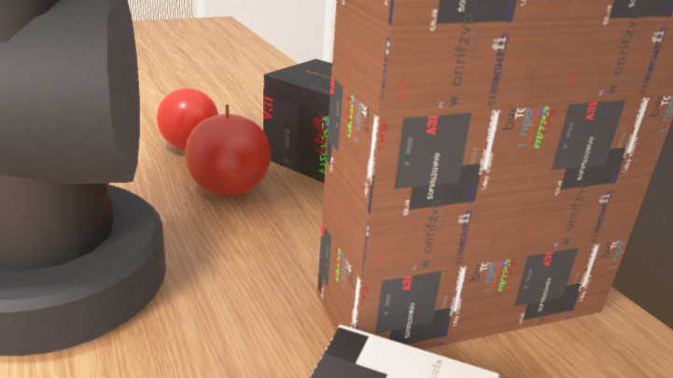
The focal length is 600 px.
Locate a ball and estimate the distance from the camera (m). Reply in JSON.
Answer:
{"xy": [183, 114], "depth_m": 0.479}

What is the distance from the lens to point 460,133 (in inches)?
10.06

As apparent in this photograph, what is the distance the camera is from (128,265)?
30.3cm

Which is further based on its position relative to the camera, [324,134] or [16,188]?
[324,134]

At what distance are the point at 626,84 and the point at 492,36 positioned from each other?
79mm

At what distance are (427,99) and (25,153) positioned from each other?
0.174 meters

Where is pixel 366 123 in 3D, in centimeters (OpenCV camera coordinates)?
(1.2, -2.7, 25.2)

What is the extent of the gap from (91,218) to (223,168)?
12.1cm

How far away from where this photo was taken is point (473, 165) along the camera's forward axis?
26.6 cm

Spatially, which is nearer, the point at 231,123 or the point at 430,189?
the point at 430,189

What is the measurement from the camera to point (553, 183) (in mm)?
289

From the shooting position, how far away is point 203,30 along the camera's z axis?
886mm

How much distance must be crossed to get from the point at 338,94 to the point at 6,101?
143 millimetres

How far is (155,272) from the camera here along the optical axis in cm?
32.5

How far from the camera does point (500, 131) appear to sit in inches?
10.34

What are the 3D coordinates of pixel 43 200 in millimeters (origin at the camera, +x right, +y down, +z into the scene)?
(-140, 5, 279)

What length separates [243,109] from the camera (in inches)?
23.87

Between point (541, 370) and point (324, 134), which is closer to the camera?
point (541, 370)
